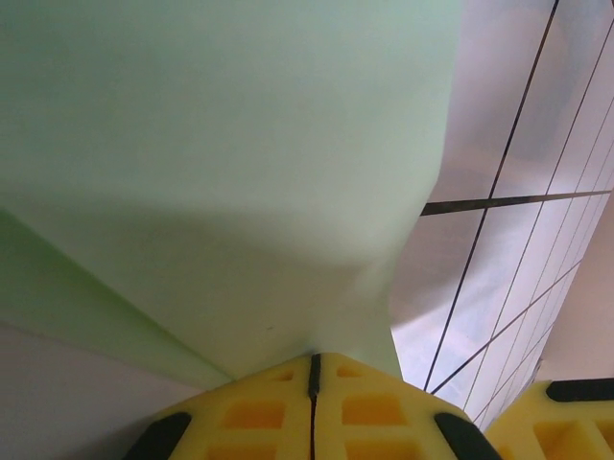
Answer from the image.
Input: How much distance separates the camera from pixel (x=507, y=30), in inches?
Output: 4.3 in
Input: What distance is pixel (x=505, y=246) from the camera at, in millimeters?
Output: 195 mm
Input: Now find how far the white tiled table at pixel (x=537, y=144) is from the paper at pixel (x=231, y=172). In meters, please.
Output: 0.168 m
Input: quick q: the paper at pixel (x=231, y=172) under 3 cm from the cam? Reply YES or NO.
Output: NO
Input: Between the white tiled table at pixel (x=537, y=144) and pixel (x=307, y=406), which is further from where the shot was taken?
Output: The white tiled table at pixel (x=537, y=144)
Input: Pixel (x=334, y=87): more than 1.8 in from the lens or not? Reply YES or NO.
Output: YES
